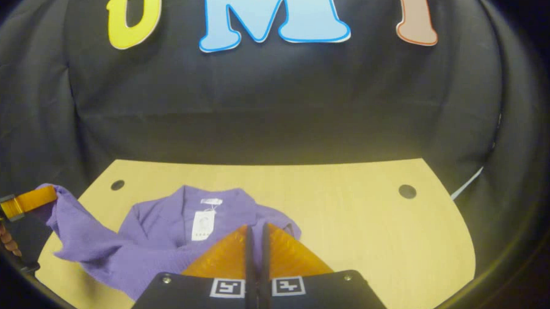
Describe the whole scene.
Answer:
A purple garment with a white tag lies on a light wood-coloured table, with one sleeve held up by an orange gripper at the left. Another gripper with orange fingers and black-and-white markers is at the bottom of the view. Behind the table is a dark cloth backdrop with colourful cut-out letters along the top.
how far between the purple garment near 151,237 and the wooden table near 353,222
Use m.
Answer:
0.426
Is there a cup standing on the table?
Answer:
No, there's no cup on it.
Does the point at 276,153 sit beyond the 0.9 m mark from the camera? (Y/N)
Answer:
N
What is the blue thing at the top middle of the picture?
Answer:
It is a large blue cut-out letter that looks like an M.
What's farther from the viewpoint: the purple garment near 151,237 or the point at 314,121?
Answer:
point at 314,121
Give me the depth of the wooden table near 353,222. Use m.
Answer:
0.362
